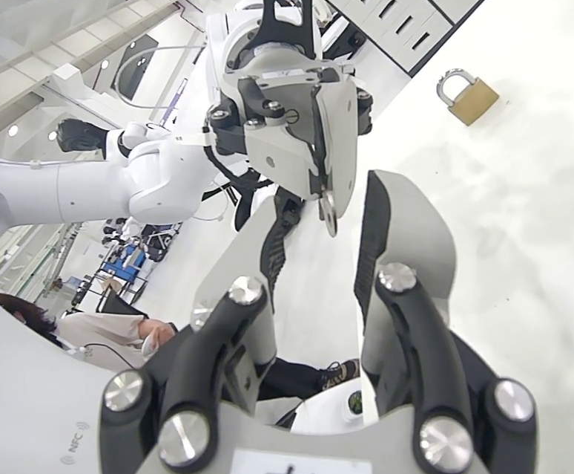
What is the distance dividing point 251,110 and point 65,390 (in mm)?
372

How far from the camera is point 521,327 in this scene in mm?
238

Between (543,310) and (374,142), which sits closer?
(543,310)

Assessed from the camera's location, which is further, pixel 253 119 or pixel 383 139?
pixel 383 139

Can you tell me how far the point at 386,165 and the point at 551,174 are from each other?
247mm

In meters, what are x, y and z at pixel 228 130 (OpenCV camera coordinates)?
(-0.031, -0.056, 0.181)

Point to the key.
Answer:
(328, 214)

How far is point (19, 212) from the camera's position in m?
0.481

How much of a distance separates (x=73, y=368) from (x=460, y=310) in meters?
0.413

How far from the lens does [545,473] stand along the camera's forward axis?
0.192 m

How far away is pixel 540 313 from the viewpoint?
23.0cm

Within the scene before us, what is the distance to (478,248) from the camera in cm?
29.6

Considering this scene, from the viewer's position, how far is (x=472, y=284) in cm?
28.7

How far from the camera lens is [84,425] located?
1.210 feet

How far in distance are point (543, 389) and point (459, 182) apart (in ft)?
0.671

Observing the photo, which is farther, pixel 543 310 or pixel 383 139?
pixel 383 139

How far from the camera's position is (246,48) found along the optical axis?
0.236m

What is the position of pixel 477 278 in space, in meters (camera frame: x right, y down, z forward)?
(0.155, 0.033, 0.286)
